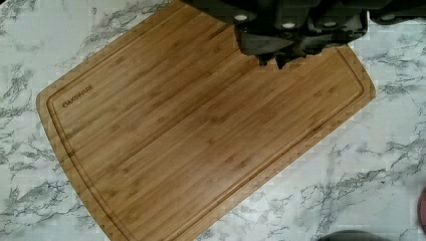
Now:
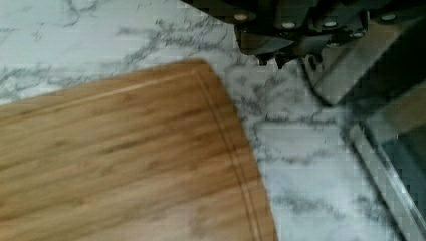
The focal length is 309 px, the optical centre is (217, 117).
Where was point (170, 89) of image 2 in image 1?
out of view
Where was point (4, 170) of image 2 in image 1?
[148, 74]
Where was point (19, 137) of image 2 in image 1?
[146, 50]
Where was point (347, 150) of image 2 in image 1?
out of view
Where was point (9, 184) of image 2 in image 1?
[156, 81]
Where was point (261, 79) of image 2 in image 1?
out of view
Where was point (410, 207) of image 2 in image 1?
out of view
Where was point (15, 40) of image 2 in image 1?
out of view
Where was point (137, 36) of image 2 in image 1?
out of view
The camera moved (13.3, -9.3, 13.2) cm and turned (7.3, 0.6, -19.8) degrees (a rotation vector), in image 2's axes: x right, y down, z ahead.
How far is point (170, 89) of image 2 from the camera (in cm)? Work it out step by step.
Match in image 1: out of view, so can't triangulate
Estimated depth ≈ 36.3 cm
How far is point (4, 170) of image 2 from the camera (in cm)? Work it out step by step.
Match in image 1: (148, 74)
Lens distortion: small
Without the rotation = (148, 74) rotated by (-7.3, -0.6, 19.8) degrees = (157, 92)
Shift in x = 157 − 4 = 153 px
Pixels from centre = 157 − 217 = -60 px
Depth = (focal length × move right − pixels from centre × move ahead) ÷ shift = (309 × 13.3 − (-60) × 13.2) ÷ 153 = (4109.7 − (-792)) ÷ 153 = 4901.7 ÷ 153 = 32.0 cm
